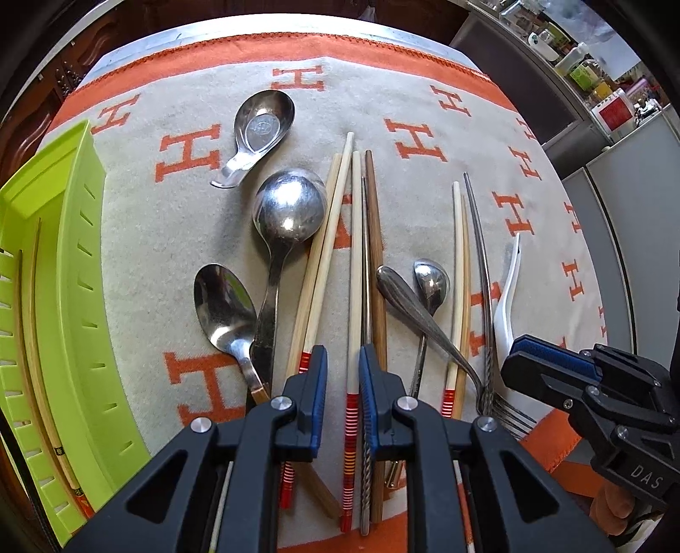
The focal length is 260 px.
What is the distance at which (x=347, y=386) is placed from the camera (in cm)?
12.8

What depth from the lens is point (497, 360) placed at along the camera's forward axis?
151mm

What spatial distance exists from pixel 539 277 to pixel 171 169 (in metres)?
0.30

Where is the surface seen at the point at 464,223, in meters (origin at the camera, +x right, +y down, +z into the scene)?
(0.093, -0.048, 0.172)

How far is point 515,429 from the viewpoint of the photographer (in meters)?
0.15

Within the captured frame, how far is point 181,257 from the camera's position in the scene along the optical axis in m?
0.12

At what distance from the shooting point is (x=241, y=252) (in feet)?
0.43

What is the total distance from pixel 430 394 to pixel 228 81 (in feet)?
0.93

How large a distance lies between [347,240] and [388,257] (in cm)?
2.6

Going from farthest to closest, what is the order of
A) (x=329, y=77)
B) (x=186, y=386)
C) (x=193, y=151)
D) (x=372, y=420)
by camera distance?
(x=329, y=77)
(x=193, y=151)
(x=186, y=386)
(x=372, y=420)

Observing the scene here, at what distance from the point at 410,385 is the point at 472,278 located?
0.279 ft

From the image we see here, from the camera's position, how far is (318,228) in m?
0.14

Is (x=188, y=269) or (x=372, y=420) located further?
(x=188, y=269)

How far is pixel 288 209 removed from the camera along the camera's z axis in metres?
0.13

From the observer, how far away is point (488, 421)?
6.2cm

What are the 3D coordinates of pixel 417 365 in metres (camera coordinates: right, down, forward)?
(0.045, 0.044, 0.139)
